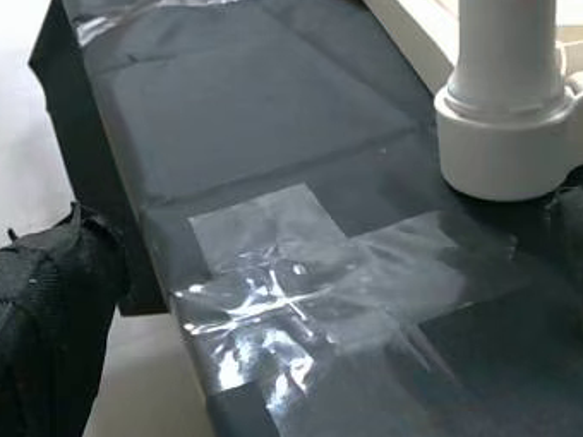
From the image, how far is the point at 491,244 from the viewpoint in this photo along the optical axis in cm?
25.7

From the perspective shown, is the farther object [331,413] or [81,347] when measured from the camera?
[331,413]

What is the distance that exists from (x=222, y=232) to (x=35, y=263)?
21.3 centimetres

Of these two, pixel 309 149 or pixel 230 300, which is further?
pixel 309 149

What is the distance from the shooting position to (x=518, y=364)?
208mm

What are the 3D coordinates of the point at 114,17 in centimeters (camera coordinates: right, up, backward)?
(-14.9, 16.8, -57.6)

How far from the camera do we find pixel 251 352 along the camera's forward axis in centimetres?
23.0

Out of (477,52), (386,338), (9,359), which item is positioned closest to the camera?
(9,359)

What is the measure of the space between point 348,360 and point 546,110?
0.397 feet

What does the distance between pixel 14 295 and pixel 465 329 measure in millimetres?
173

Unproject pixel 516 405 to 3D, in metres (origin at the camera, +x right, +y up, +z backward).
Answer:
(0.062, -0.051, -0.195)

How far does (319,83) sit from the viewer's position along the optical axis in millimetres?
404

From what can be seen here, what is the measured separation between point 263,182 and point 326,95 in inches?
3.68

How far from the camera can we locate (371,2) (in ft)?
1.59

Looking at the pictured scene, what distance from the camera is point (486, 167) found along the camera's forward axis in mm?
272

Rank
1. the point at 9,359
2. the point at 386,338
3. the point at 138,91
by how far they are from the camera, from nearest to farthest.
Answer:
1. the point at 9,359
2. the point at 386,338
3. the point at 138,91

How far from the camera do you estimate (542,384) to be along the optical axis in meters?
0.20

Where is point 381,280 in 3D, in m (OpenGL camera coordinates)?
(0.032, -0.022, -0.249)

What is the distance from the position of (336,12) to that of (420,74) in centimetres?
14.7

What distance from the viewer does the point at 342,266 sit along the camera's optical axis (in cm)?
25.9

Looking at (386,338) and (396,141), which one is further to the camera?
(396,141)

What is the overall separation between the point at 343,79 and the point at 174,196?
0.14 m

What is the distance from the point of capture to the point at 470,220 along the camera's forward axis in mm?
273
